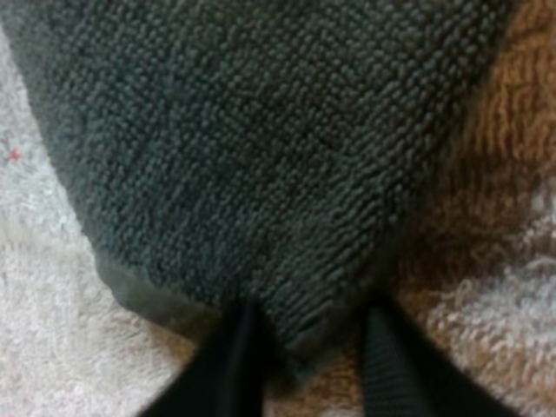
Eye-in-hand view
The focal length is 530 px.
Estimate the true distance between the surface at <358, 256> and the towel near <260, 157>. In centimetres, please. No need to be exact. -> ~3 cm
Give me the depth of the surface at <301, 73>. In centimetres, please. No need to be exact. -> ~11 cm
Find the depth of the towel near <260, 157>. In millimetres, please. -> ~120 mm
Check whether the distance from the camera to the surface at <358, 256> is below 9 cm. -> no
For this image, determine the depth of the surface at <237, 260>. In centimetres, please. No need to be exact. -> ~13 cm
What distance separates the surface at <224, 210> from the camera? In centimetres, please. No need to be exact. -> ~13 cm
